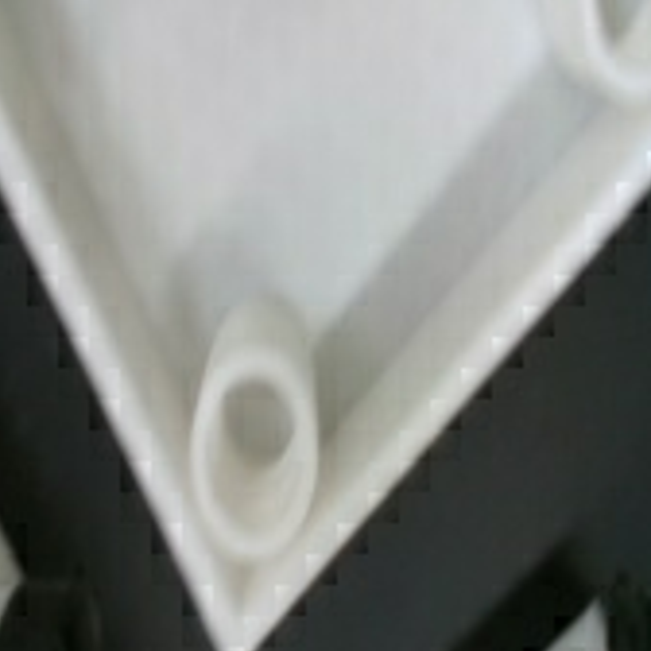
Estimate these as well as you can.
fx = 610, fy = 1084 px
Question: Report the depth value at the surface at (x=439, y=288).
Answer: 180 millimeters.

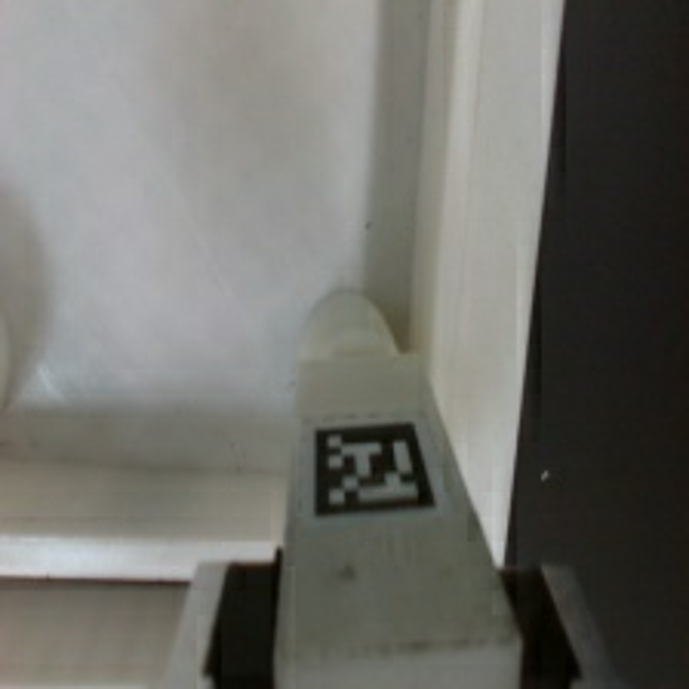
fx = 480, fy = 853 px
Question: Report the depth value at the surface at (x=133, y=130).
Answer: 135 millimeters.

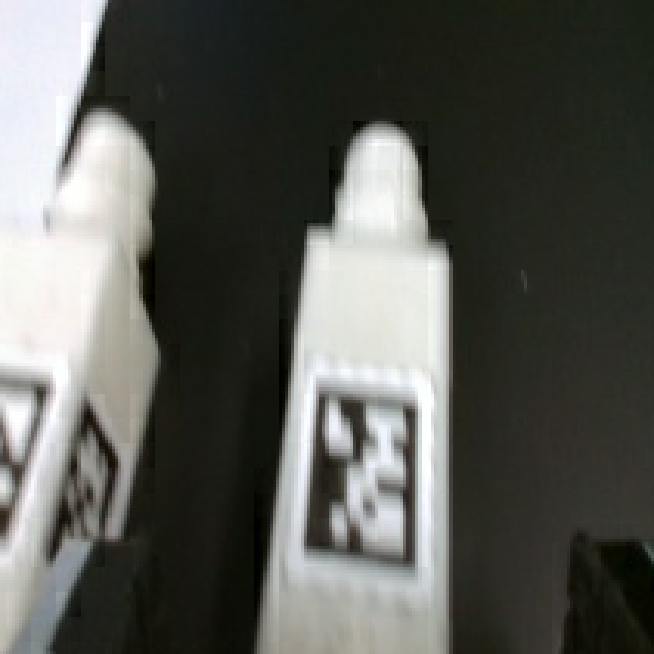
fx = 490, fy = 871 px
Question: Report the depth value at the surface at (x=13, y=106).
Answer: 163 millimeters.

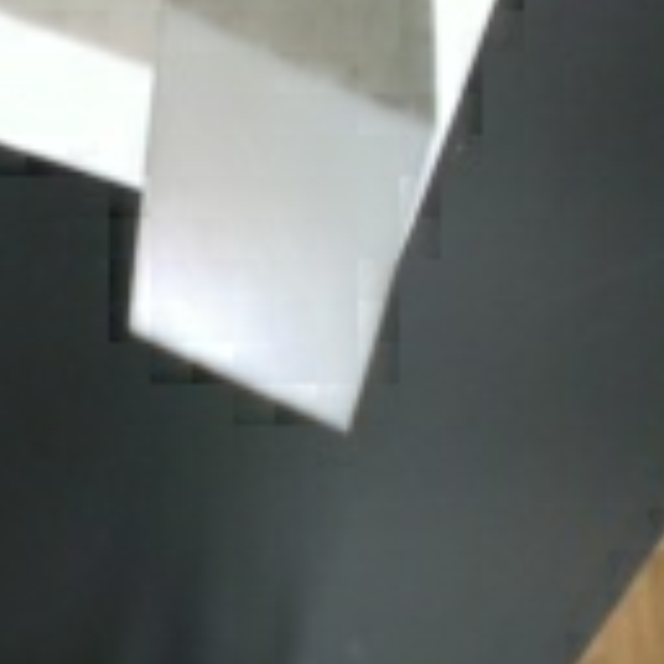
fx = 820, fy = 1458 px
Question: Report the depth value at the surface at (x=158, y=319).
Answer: 101 millimeters.

